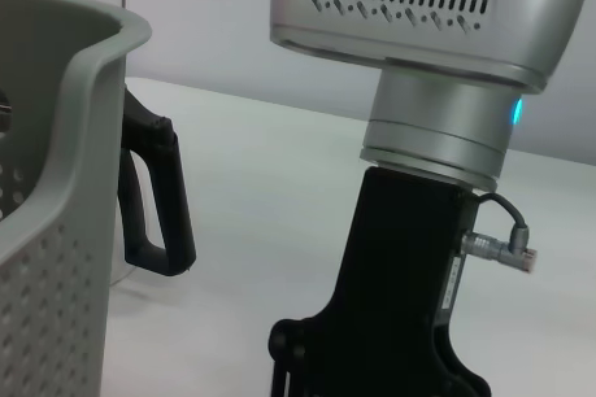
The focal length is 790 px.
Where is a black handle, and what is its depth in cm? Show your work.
Location: (149, 136)
Edge pixels: (143, 106), (162, 274)
Size in the image = √((162 - 143)² + (274 - 106)²) = 169 px
Real size ≈ 9.7 cm
Depth = focal length · real size / size in the image = 790 · 9.7 / 169 = 45.3 cm
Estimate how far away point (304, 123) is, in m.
0.79
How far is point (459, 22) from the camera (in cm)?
23.9
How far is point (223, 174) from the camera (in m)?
0.65
